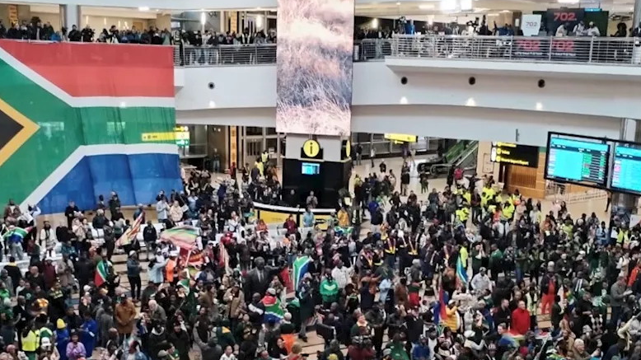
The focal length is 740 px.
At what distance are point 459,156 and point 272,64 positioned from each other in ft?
40.1

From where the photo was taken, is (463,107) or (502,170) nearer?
(463,107)

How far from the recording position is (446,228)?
1635 centimetres

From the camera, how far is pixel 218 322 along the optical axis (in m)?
11.1

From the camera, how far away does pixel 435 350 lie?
10834 millimetres

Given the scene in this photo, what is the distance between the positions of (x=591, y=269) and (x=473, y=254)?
2.27 metres

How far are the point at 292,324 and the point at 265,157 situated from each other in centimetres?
1683

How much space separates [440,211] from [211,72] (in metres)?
8.54

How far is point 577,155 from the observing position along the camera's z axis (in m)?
18.3

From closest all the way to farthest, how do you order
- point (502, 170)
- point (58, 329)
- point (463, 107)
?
1. point (58, 329)
2. point (463, 107)
3. point (502, 170)

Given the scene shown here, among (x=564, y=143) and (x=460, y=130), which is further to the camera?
(x=460, y=130)

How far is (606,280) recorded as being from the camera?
1428 cm

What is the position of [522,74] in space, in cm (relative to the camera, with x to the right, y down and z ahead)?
(563, -294, 2058)

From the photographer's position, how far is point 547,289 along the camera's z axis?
1379cm

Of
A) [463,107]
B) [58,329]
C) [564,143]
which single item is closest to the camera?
[58,329]

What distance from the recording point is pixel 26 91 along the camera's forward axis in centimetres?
1954

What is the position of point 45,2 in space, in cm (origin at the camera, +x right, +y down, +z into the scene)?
(-798, -514, 2136)

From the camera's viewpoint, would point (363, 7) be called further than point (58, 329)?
Yes

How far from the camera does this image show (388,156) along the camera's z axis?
1390 inches

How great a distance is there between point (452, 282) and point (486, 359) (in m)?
3.27

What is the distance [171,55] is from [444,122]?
27.8 ft

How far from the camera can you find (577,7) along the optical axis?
73.8 feet

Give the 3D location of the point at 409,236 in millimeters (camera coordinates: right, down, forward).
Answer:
(1991, 1264, 16519)
